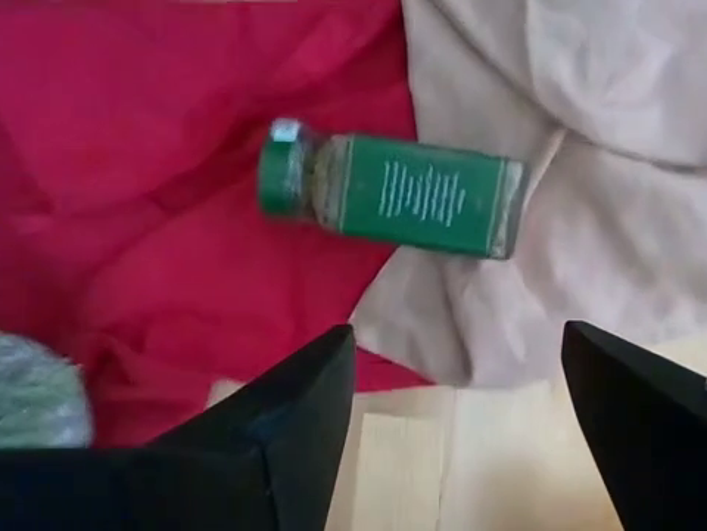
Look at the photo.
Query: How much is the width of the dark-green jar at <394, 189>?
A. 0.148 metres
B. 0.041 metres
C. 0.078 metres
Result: B
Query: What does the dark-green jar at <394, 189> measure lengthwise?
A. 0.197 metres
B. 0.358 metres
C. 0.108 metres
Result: C
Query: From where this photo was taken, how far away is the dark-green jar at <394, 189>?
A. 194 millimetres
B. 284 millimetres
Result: A
